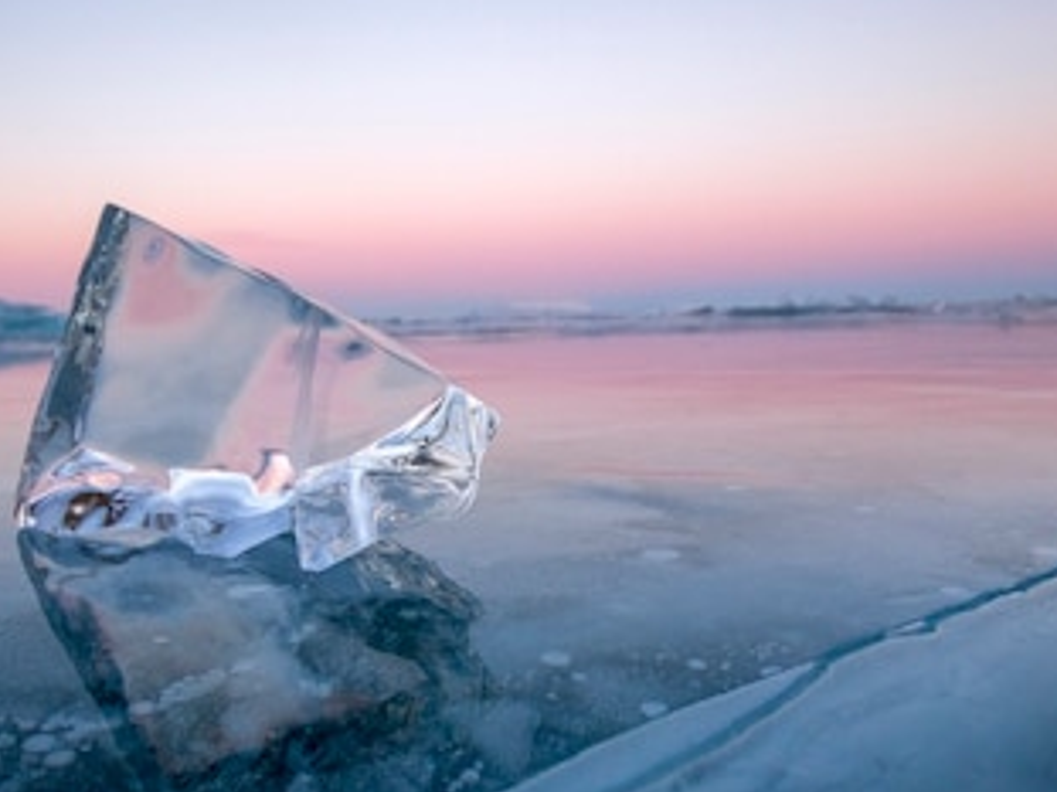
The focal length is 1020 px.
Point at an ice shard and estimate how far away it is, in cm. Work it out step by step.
Pixel: (236, 412)
Endpoints: (52, 375), (477, 463)
Size in pixels = sqrt((477 - 52)^2 + (463 - 375)^2) = 434 px
Actual size: about 40.0 cm
Distance from the camera = focal length * actual size / size in pixels = 1020 * 40.0 / 434 = 94.0 cm
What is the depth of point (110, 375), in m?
0.928
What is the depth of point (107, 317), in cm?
93.6
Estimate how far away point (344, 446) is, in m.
0.957
